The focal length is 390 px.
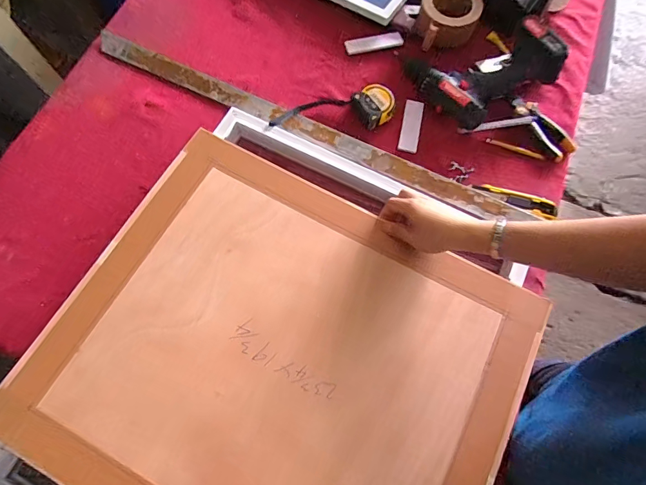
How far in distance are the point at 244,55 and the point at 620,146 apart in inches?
65.20

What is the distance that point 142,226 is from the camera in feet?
1.903

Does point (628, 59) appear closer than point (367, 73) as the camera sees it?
No

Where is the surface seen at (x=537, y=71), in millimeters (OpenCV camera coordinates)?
(374, -298, 687)

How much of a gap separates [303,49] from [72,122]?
43.8cm

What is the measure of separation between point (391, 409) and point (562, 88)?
676 mm

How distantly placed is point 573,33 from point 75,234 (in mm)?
1024

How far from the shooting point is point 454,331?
54.8 cm

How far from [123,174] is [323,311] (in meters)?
0.417

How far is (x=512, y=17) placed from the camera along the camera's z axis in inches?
29.80

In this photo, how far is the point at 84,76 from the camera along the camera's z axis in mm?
720

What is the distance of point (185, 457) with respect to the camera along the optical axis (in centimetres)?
47.9

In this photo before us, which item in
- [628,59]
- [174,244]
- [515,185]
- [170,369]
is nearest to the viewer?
[170,369]

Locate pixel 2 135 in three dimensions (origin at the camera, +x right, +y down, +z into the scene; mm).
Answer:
(-1139, -381, 1397)

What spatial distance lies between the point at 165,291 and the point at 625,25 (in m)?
2.407

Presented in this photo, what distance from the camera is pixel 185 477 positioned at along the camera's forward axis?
47.3 cm

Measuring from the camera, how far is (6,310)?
0.572 meters

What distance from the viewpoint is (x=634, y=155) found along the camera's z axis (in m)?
1.636

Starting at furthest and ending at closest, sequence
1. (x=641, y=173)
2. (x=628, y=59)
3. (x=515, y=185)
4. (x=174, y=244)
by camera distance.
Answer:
(x=628, y=59)
(x=641, y=173)
(x=515, y=185)
(x=174, y=244)

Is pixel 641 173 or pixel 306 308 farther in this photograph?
pixel 641 173

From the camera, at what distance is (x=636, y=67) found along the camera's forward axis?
5.927ft

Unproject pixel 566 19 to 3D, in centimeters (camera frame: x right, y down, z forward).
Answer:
(50.7, -46.4, 82.1)

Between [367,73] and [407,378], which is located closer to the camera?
[407,378]
